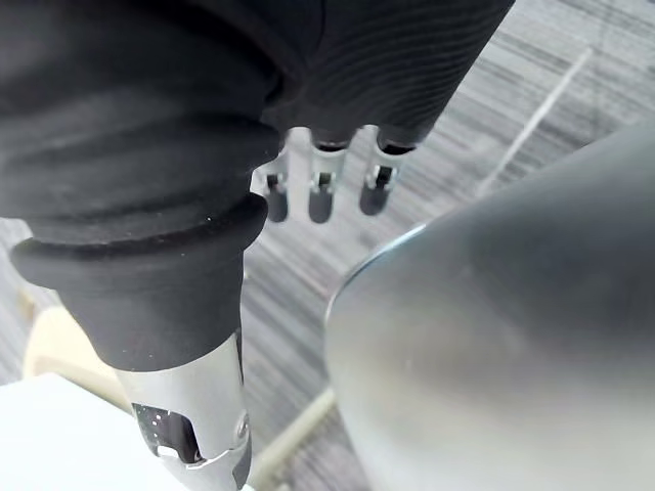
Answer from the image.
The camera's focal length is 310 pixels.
The distance from the camera to the spot at 162,30 is 3.5 centimetres.
When the spot at 275,298 and the spot at 486,244 are compared by distance to the camera, the closer is the spot at 486,244.
Measured from the camera, the spot at 473,17 is 6.0 centimetres away.
